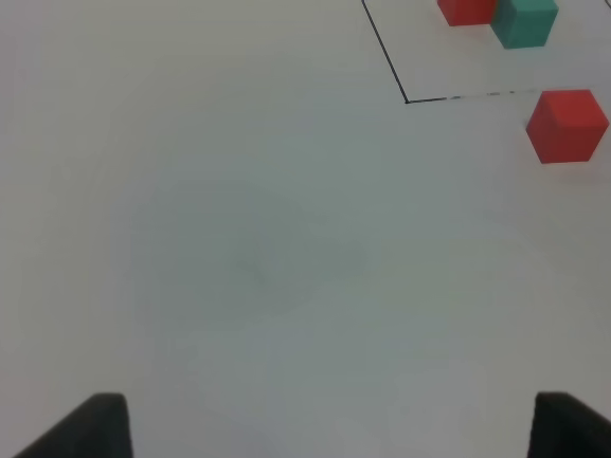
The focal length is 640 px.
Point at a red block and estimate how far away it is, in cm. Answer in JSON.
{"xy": [569, 124], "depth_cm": 47.7}
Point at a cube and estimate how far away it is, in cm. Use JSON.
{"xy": [523, 21], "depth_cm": 56.5}
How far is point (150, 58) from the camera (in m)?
0.56
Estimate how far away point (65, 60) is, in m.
0.55
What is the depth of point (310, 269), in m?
0.43
